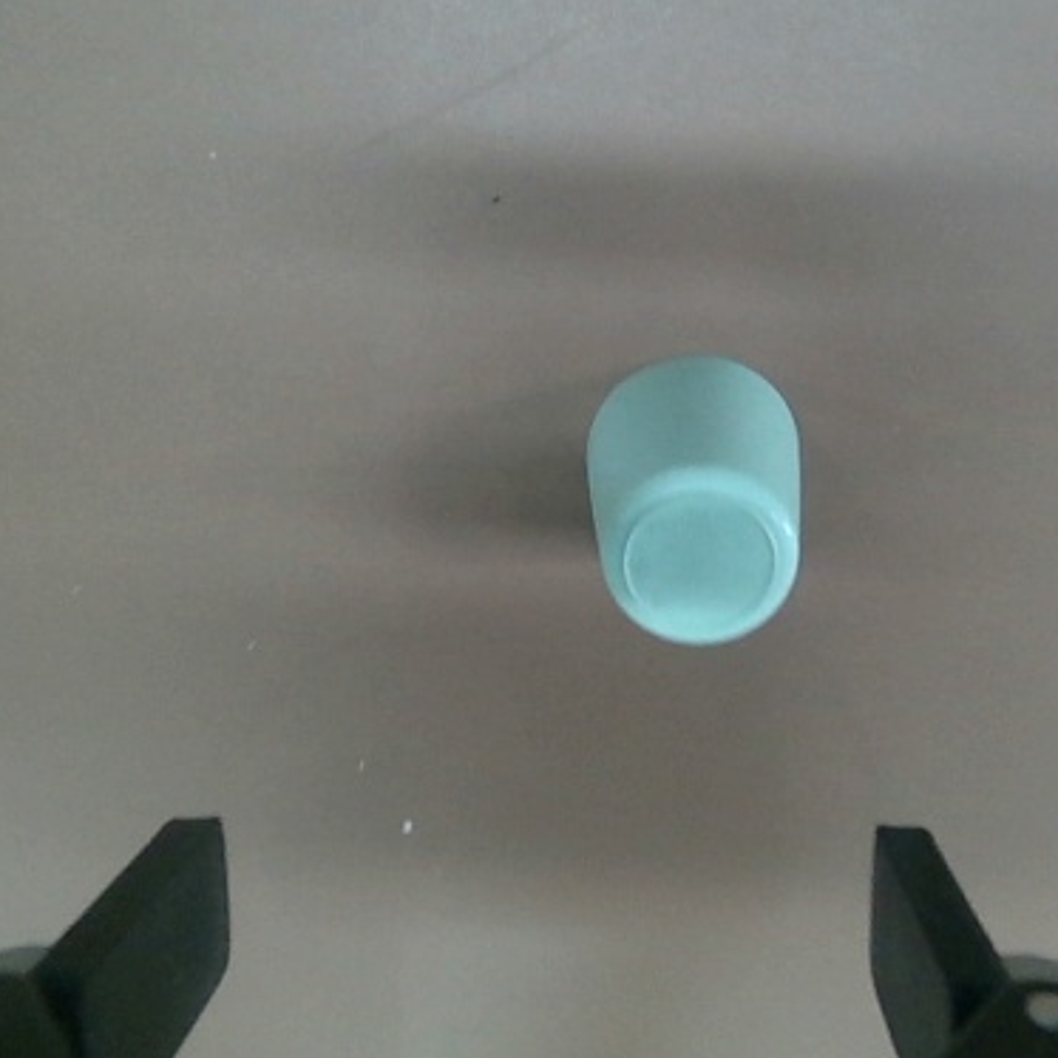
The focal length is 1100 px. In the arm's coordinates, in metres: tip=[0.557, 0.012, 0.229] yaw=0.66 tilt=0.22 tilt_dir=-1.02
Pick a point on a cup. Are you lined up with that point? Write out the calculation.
Cup: pixel (696, 503)
Going straight down, the gripper lands at: (606, 451)
Gap right in the picture ≈ 0.026 m
Gap up in the picture ≈ -0.001 m
Picture right, in the arm's axes = (cos(yaw), sin(yaw)) = (cos(0.66), sin(0.66)) = (0.790, 0.613)
Picture up, in the arm's axes = (-sin(yaw), cos(yaw)) = (-0.613, 0.790)
Move = gap right × picture right + gap up × picture up = 0.026 × (0.790, 0.613) + (-0.001) × (-0.613, 0.790) = (0.021, 0.015) m
Goal = tip + move = (0.557, 0.012) + (0.021, 0.015) = (0.578, 0.027) m
Length of the move = √(0.021² + 0.015²) = 0.026 m
Lined up (within 0.02 m)? 0.026 ≥ 0.02, so no
